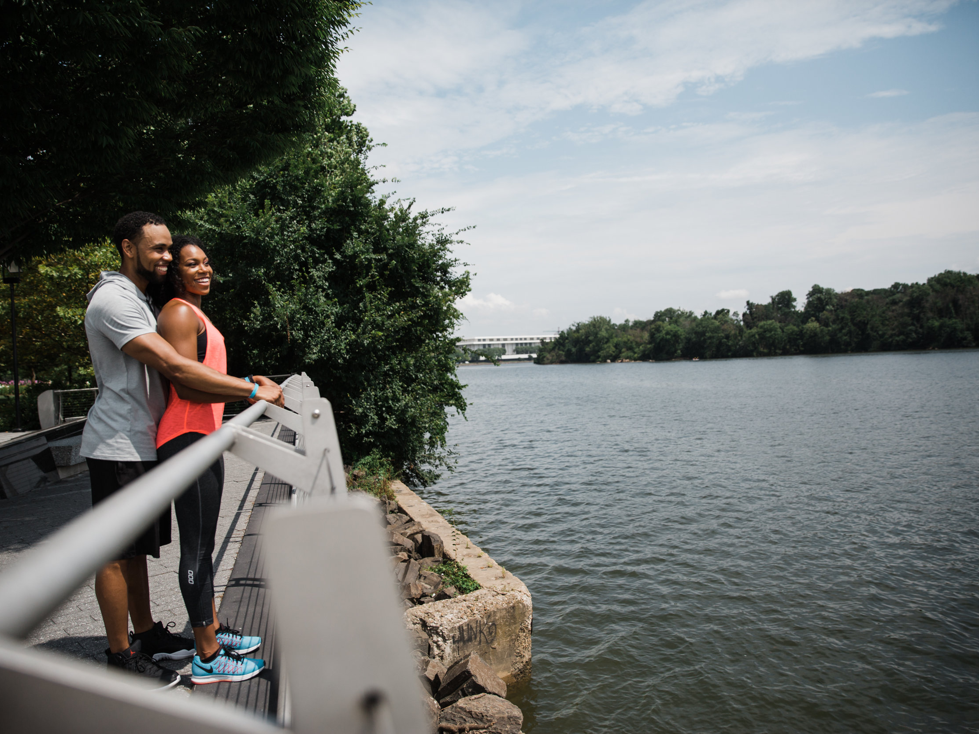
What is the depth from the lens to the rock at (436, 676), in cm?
511.7
